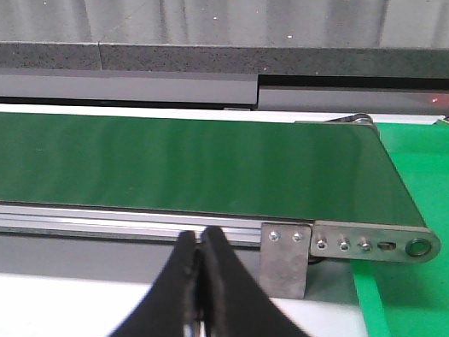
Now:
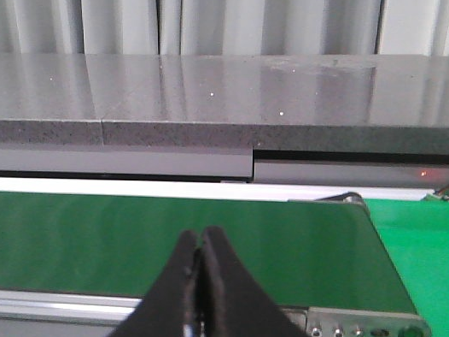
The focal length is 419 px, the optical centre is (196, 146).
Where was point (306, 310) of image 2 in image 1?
[312, 223]
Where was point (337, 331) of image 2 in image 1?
[343, 243]
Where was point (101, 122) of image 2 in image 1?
[98, 45]
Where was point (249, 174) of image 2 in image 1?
[254, 101]
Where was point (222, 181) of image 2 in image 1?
[225, 108]
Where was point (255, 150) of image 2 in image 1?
[261, 76]
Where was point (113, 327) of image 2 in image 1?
[117, 243]
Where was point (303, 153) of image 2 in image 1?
[310, 79]
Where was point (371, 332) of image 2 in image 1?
[378, 244]
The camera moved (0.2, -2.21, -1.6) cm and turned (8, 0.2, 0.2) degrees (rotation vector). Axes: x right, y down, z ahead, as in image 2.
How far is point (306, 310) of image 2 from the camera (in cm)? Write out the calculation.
Same point in image 1: (312, 223)
Lens distortion: small
With the camera's turn undone = (312, 223) rotated by (-8, -0.2, -0.2) degrees = (315, 285)
Parallax in y = 285 - 310 = -25 px
Pixels from centre = 285 - 146 = 139 px
Depth = (focal length · move down - pixels from centre · move ahead) / parallax = (419 · (-2.21) - 139 · (-1.6)) / (-25) = (-925.99 - (-222.4)) / (-25) = -703.59 / (-25) = 28.1 cm
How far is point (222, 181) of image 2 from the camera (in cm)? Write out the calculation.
Same point in image 1: (225, 108)
Lens distortion: small
With the camera's turn undone = (225, 108) rotated by (-8, -0.2, -0.2) degrees = (223, 167)
Parallax in y = 167 - 181 = -14 px
Pixels from centre = 167 - 146 = 21 px
Depth = (focal length · move down - pixels from centre · move ahead) / parallax = (419 · (-2.21) - 21 · (-1.6)) / (-14) = (-925.99 - (-33.6)) / (-14) = -892.39 / (-14) = 63.7 cm
